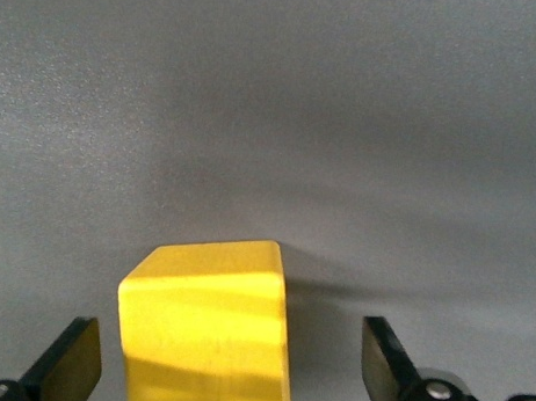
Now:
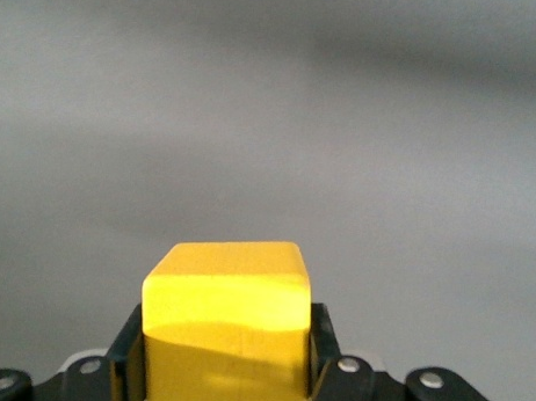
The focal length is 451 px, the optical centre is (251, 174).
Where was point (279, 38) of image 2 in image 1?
[87, 86]
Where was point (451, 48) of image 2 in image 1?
[487, 107]
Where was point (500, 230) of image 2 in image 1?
out of view
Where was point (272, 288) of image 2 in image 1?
moved
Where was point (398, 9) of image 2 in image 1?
[362, 20]
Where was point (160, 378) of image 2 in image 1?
moved
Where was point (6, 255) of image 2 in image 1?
out of view
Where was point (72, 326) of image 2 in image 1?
out of view
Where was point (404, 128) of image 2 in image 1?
[388, 292]
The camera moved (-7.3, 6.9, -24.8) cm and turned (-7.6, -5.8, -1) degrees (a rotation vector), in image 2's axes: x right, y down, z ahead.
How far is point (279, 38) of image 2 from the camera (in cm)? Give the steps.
In image 1: (87, 86)
Lens distortion: small
Without the rotation = (87, 86) rotated by (7.6, 5.8, 1) degrees = (134, 23)
Disparity in x = 134 - 279 = -145 px
Pixels from centre = 134 - 251 = -117 px
Depth = (focal length × move right - pixels from centre × move ahead) / disparity = (451 × (-7.3) - (-117) × (-24.8)) / (-145) = (-3292.3 - 2901.6) / (-145) = -6193.9 / (-145) = 42.7 cm
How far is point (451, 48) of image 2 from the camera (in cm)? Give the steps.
In image 1: (487, 107)
Lens distortion: small
Without the rotation = (487, 107) rotated by (7.6, 5.8, 1) degrees = (559, 43)
Disparity in x = 559 - 451 = 108 px
Pixels from centre = 559 - 251 = 308 px
Depth = (focal length × move right - pixels from centre × move ahead) / disparity = (451 × (-7.3) - 308 × (-24.8)) / 108 = (-3292.3 - (-7638.4)) / 108 = 4346.1 / 108 = 40.2 cm
